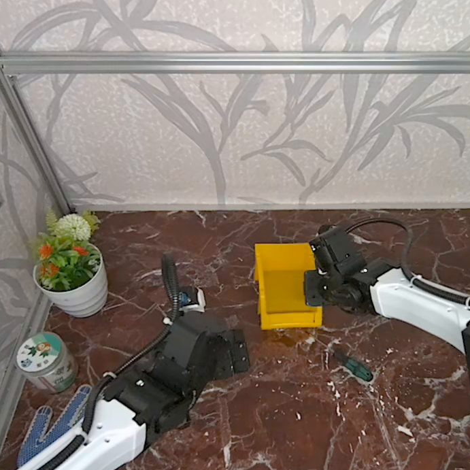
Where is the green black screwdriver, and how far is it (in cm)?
(360, 367), 94.3 cm
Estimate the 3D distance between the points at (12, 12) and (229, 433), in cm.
84.6
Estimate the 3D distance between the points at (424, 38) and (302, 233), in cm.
48.8
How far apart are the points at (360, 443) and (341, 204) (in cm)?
60.3
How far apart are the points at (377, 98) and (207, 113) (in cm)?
36.5
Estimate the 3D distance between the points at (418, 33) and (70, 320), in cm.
89.2
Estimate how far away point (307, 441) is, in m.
0.879
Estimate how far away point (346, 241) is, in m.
0.796
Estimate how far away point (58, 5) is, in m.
0.895
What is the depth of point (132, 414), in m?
0.554
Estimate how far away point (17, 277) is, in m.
1.076
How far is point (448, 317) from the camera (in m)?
0.598
